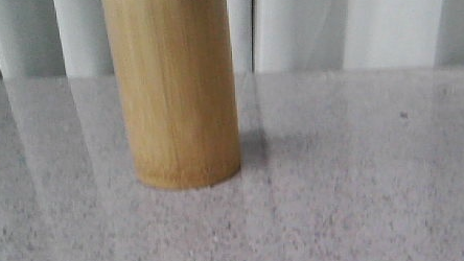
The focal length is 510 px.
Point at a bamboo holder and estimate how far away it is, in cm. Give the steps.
Pixel: (168, 36)
Edges: (119, 90), (233, 78)
Span in the image = √((233 − 119)² + (90 − 78)²) = 115 px
Actual span ≈ 7.6 cm
Depth = focal length × actual span ÷ span in the image = 510 × 7.6 ÷ 115 = 33.7 cm
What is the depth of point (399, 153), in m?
0.412
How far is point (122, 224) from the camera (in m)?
0.321
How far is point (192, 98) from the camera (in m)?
0.334
